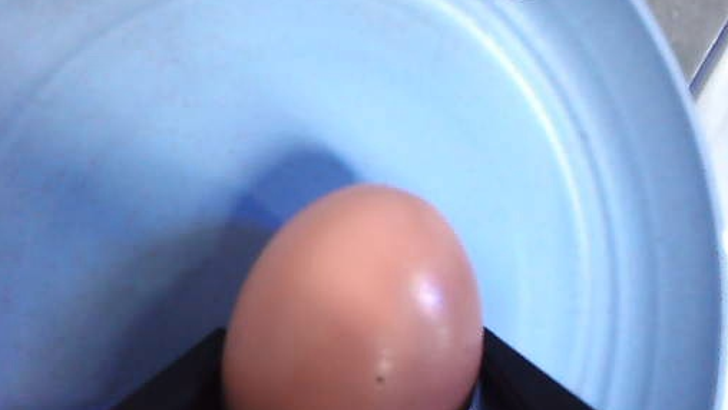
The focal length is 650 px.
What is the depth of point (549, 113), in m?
0.176
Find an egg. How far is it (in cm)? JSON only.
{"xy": [350, 363], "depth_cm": 9.1}
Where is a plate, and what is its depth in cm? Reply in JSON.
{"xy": [154, 45], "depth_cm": 13.1}
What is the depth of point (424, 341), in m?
0.094
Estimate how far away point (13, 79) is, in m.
0.118
